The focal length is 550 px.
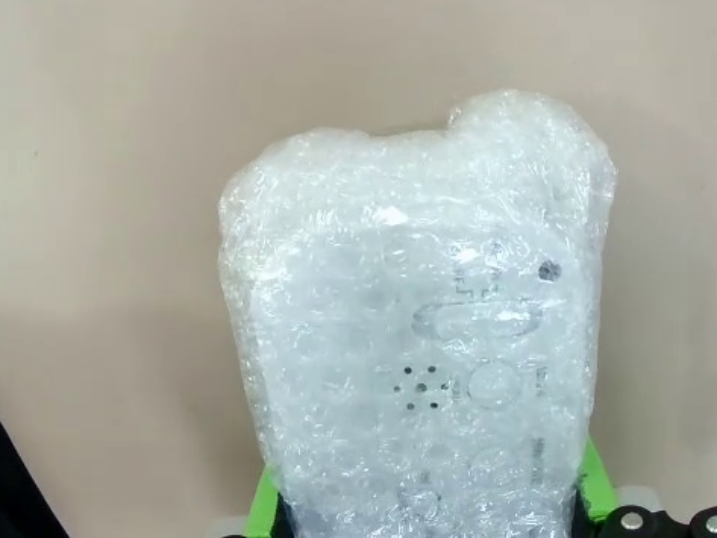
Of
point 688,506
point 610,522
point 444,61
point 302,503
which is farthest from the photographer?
point 688,506

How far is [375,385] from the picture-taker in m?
0.11

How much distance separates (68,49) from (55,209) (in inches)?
2.19

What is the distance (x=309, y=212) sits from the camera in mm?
106

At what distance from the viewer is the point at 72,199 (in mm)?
171

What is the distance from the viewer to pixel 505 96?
11.6 centimetres

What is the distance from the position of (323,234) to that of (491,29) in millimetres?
83

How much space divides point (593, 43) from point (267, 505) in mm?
149

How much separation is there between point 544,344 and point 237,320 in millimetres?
63

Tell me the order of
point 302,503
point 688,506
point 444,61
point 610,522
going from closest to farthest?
point 610,522, point 302,503, point 444,61, point 688,506

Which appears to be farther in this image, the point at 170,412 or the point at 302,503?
the point at 170,412

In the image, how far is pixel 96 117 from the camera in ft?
0.53

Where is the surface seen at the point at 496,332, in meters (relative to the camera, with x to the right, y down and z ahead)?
(0.027, 0.012, 0.104)

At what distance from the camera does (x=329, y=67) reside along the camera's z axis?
0.492 feet

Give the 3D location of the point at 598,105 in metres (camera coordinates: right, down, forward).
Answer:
(0.068, -0.048, 0.142)

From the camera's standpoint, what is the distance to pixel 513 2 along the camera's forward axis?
0.454ft

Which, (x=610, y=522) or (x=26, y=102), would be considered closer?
(x=610, y=522)

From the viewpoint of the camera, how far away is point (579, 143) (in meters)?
0.11

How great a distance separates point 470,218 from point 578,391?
1.71 inches

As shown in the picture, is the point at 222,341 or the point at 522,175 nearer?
the point at 522,175

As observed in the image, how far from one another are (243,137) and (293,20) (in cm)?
3.7

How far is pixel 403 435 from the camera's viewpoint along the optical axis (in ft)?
0.36

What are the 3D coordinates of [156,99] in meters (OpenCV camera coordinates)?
(-0.063, -0.053, 0.158)
